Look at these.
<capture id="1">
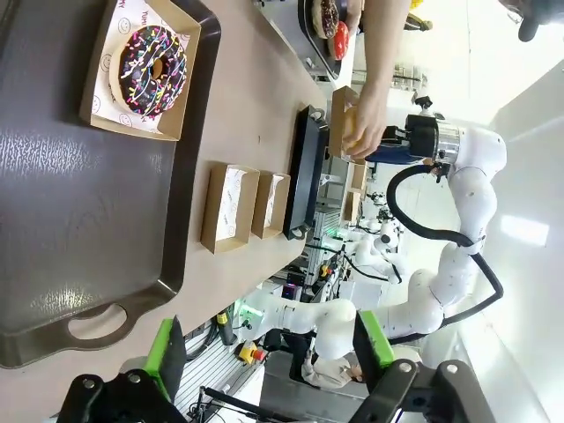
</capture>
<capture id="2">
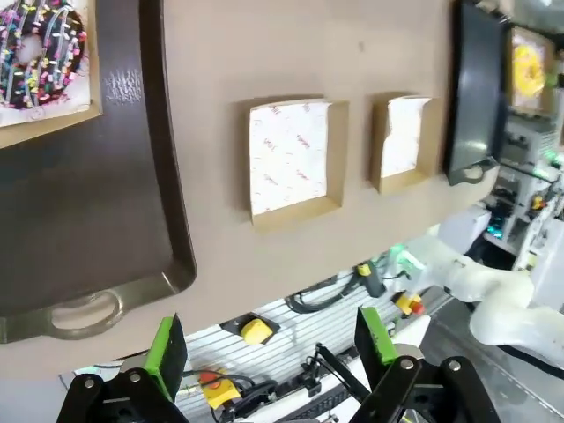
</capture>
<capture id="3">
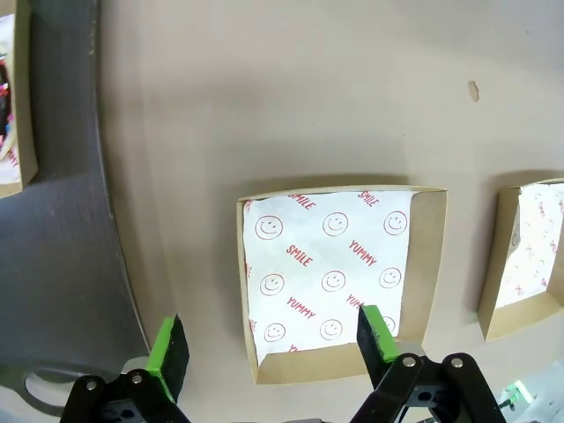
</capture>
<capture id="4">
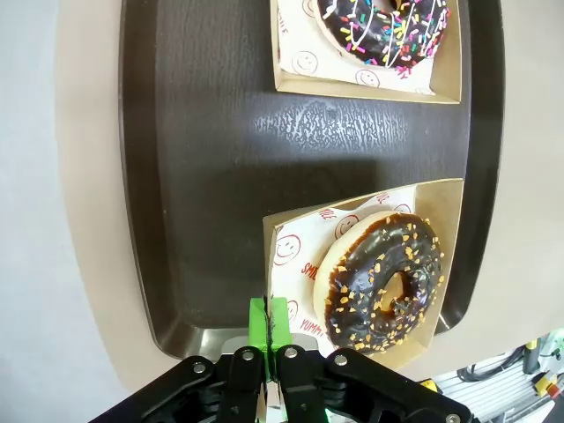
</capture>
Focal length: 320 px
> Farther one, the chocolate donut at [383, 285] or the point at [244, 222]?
That's the point at [244, 222].
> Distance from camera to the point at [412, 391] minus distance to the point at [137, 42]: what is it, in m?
Looks like -0.10 m.
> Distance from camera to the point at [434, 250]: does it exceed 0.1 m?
Yes
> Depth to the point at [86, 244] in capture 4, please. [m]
About 0.23 m.
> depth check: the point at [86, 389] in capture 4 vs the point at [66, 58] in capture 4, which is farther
The point at [86, 389] in capture 4 is the more distant one.
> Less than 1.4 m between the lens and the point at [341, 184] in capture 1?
No
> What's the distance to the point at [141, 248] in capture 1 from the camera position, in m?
Its depth is about 0.36 m.
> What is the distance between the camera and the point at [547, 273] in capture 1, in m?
Close to 1.97 m.
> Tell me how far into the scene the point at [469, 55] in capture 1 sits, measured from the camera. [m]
3.77 m from the camera.
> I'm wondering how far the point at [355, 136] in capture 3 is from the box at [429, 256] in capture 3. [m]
The distance is about 0.10 m.
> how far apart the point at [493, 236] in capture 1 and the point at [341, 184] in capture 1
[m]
approx 2.16 m
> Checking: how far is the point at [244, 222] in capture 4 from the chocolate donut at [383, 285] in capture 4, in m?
Close to 0.12 m.
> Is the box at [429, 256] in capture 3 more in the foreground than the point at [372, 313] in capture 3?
No
